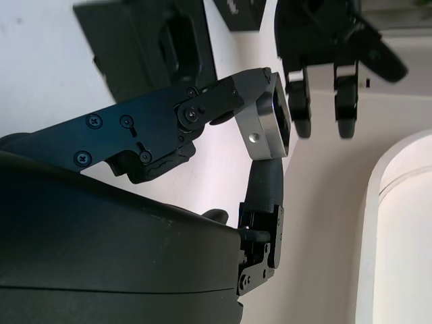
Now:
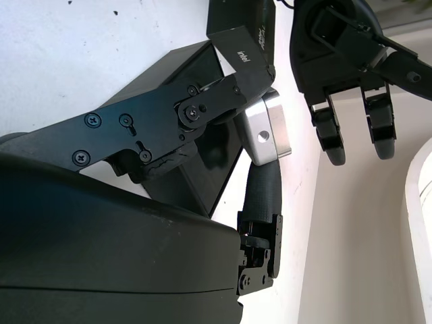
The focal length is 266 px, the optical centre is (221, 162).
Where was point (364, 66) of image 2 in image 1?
[336, 37]
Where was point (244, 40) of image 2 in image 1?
out of view
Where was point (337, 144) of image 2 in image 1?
[304, 116]
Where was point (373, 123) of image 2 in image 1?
[339, 101]
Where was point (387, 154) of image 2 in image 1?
[347, 133]
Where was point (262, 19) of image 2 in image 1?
out of view
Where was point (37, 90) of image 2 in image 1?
out of view
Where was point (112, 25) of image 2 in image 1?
out of view
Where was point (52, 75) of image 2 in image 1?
out of view
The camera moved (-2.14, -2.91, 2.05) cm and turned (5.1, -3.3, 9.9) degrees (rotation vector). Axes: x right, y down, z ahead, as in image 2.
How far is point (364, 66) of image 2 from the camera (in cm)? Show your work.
In image 1: (336, 37)
Lens distortion: small
Without the rotation = (336, 37) rotated by (-5.1, 3.3, -9.9) degrees = (328, 44)
Parallax in x = 328 − 364 = -36 px
Pixels from centre = 328 − 221 = 107 px
Depth = (focal length × move right − pixels from centre × move ahead) ÷ parallax = (266 × (-2.14) − 107 × 2.05) ÷ (-36) = (-569.24 − 219.35) ÷ (-36) = -788.59 ÷ (-36) = 21.9 cm
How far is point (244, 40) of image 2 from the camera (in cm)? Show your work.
In image 1: out of view, so can't triangulate
Depth by eye ≈ 25.8 cm
